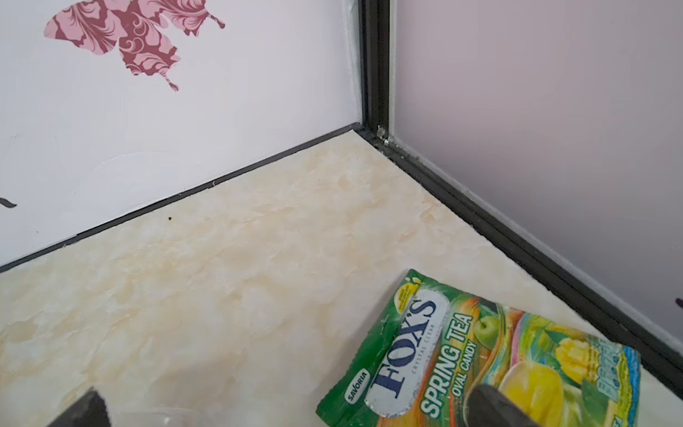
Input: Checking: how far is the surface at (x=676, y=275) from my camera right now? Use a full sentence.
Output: Measured from the camera, the surface at (x=676, y=275) is 12.3 in away.
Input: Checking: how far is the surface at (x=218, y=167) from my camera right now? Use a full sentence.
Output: Measured from the camera, the surface at (x=218, y=167) is 19.7 in away.
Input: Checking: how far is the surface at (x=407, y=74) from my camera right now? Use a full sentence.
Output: Measured from the camera, the surface at (x=407, y=74) is 19.0 in away.
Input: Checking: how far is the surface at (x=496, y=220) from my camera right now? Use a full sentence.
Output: Measured from the camera, the surface at (x=496, y=220) is 17.4 in away.
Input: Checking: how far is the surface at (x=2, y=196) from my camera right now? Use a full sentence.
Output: Measured from the camera, the surface at (x=2, y=196) is 15.1 in away.
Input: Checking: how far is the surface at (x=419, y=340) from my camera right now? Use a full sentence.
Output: Measured from the camera, the surface at (x=419, y=340) is 10.6 in away.
